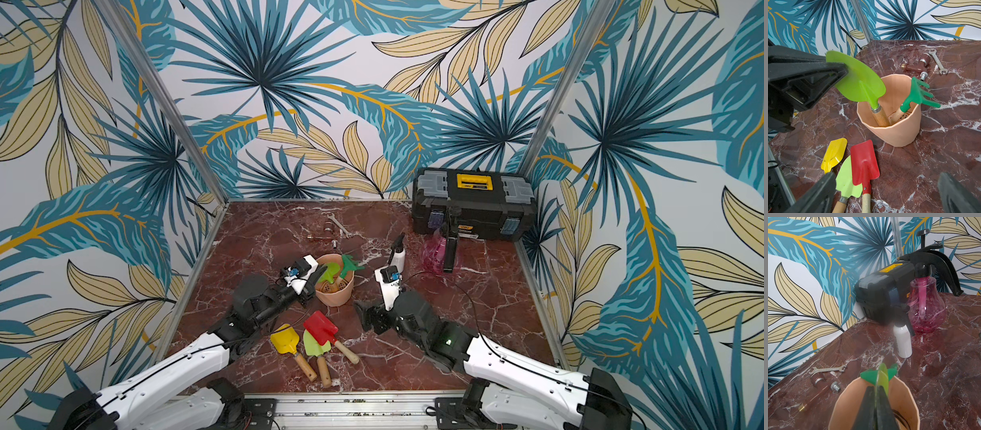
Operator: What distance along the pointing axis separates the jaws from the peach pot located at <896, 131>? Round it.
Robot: 13 cm
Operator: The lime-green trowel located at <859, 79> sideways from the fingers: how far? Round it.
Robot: 4 cm left
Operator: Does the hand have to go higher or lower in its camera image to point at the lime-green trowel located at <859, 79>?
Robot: up
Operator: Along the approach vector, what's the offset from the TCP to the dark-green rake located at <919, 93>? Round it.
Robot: 15 cm
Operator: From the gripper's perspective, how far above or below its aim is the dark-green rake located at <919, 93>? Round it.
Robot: 1 cm up
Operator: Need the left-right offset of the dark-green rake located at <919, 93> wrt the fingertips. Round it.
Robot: 6 cm right
